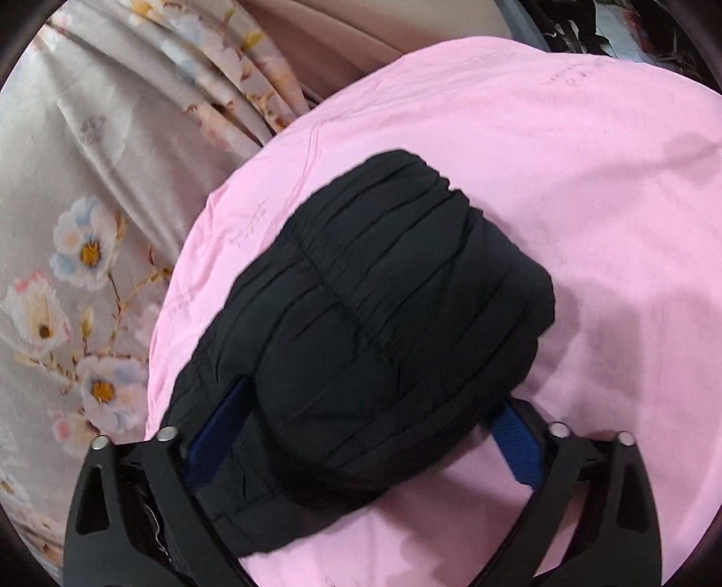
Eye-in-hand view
I'd like the distance from the camera to point (318, 391). Answer: It's 9.0 cm away.
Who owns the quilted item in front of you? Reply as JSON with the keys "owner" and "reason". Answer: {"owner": null, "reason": "The photo doesn't show who it belongs to, so I can't tell."}
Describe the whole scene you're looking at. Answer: A bundled black quilted item, which looks like a puffer jacket, lies on a pink cloth between my two gripper fingers, which have blue pads. To the left hangs or drapes a pale fabric with a flower print, and there is some dark clutter at the top right.
Which one is less deep in the scene, point (289, 112) or the pink sheet near (586, 203)? Answer: The pink sheet near (586, 203) is closer to the camera.
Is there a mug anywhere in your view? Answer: No, I don't see a mug.
